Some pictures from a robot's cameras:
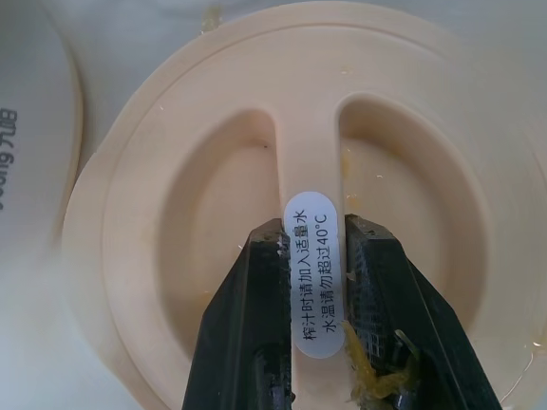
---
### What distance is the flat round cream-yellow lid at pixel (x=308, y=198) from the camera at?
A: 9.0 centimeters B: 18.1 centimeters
A

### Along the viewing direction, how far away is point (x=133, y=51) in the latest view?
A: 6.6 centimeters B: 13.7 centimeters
B

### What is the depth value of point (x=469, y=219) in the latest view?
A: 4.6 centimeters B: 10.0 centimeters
B

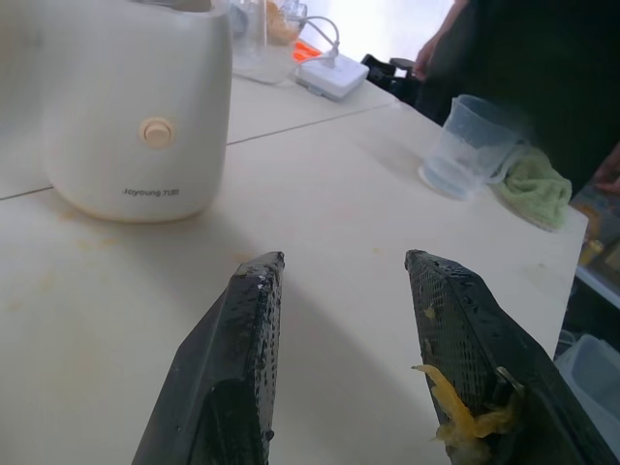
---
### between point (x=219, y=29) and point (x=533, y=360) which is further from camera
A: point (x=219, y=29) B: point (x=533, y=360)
A

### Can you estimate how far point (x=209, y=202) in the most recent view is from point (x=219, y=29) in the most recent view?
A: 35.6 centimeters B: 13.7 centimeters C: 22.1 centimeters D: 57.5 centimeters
B

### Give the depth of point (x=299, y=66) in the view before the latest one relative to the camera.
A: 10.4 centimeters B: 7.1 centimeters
A

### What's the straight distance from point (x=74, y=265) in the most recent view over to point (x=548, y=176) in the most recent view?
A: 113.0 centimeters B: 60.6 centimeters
B

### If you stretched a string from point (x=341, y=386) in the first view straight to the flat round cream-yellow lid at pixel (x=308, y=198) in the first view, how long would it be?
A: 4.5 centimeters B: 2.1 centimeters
A

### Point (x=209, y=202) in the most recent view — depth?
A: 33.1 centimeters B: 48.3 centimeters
A

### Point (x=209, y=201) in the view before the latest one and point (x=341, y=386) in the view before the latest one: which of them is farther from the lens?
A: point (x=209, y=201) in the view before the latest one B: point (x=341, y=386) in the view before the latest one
A

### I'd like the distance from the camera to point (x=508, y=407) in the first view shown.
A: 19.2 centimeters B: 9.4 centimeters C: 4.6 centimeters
B

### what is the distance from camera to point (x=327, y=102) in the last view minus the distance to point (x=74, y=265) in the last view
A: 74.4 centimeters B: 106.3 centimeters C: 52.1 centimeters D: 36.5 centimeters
D

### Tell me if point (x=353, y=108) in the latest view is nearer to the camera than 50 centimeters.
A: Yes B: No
B

